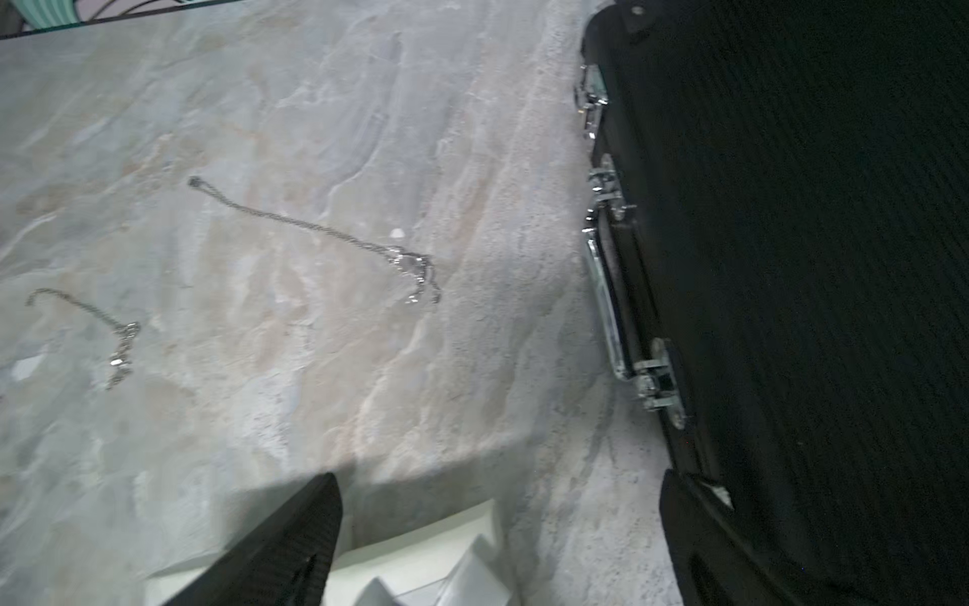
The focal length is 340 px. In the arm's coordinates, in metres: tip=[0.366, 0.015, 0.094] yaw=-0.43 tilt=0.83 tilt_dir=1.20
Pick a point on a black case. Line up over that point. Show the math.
Black case: pixel (787, 263)
Going straight down, the gripper lands at: (504, 468)
Gap right in the image ≈ 0.116 m
Gap up in the image ≈ 0.076 m
Image right, in the arm's axes = (cos(yaw), sin(yaw)) = (cos(-0.43), sin(-0.43)) = (0.909, -0.417)
Image up, in the arm's axes = (-sin(yaw), cos(yaw)) = (0.417, 0.909)
Move = gap right × image right + gap up × image up = 0.116 × (0.909, -0.417) + 0.076 × (0.417, 0.909) = (0.137, 0.021) m
Goal = tip + move = (0.366, 0.015) + (0.137, 0.021) = (0.503, 0.036) m
Length of the move = √(0.137² + 0.021²) = 0.139 m
Lined up already (within 0.02 m)? 0.139 ≥ 0.02, so no
